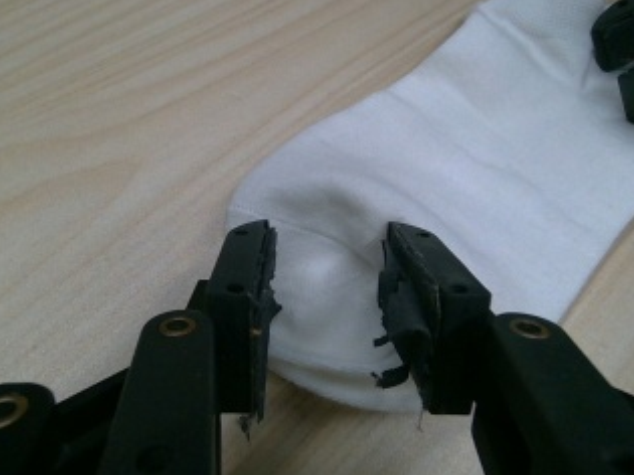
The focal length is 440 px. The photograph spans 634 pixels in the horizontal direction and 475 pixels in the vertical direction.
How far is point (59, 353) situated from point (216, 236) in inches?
1.87

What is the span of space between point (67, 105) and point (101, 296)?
65mm

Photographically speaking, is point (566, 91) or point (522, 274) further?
point (566, 91)

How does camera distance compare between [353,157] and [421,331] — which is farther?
[353,157]

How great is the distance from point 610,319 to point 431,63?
3.80 inches

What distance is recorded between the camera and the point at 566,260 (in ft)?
0.393

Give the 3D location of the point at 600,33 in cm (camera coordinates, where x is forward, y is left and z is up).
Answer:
(16.1, -10.1, 7.3)

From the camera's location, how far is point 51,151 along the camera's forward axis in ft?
0.404

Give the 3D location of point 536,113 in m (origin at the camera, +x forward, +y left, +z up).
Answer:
(0.147, -0.072, 0.041)

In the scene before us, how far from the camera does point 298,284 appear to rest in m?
0.098

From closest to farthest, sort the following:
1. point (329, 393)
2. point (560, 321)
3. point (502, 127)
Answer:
point (329, 393) → point (560, 321) → point (502, 127)

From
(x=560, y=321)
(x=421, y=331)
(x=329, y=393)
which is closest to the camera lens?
(x=421, y=331)

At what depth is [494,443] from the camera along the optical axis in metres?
0.066

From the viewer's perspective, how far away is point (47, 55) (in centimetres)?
13.9

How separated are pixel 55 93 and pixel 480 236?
0.133 meters

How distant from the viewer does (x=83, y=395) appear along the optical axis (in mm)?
60

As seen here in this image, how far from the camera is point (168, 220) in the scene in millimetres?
120

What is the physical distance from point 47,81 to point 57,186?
0.134 ft

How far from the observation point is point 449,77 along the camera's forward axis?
147mm

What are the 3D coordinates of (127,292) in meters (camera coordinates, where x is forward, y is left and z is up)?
(0.109, 0.048, -0.014)

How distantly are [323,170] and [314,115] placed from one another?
0.136 feet

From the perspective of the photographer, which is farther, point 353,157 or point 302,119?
point 302,119

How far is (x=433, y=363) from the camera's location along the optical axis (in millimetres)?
73
